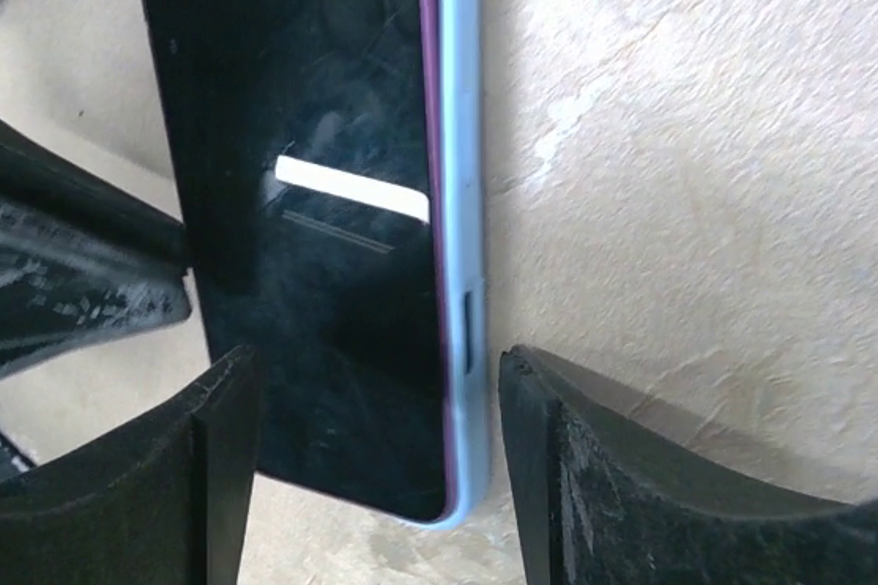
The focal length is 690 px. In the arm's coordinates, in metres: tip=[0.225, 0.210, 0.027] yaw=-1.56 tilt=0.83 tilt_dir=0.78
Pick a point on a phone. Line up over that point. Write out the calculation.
Phone: pixel (336, 260)
Going straight down, the gripper lands at: (394, 351)
Offset right in the image ≈ -0.015 m
Offset up in the image ≈ 0.019 m
Image right, in the arm's axes = (cos(yaw), sin(yaw)) = (cos(-1.56), sin(-1.56)) = (0.011, -1.000)
Image up, in the arm's axes = (-sin(yaw), cos(yaw)) = (1.000, 0.011)
Move = offset right × image right + offset up × image up = -0.015 × (0.011, -1.000) + 0.019 × (1.000, 0.011) = (0.019, 0.015) m
New position = tip + move = (0.225, 0.210) + (0.019, 0.015) = (0.244, 0.225) m
Length of the move = √(0.019² + 0.015²) = 0.024 m
Already lined up (within 0.02 m)? 0.024 ≥ 0.02, so no
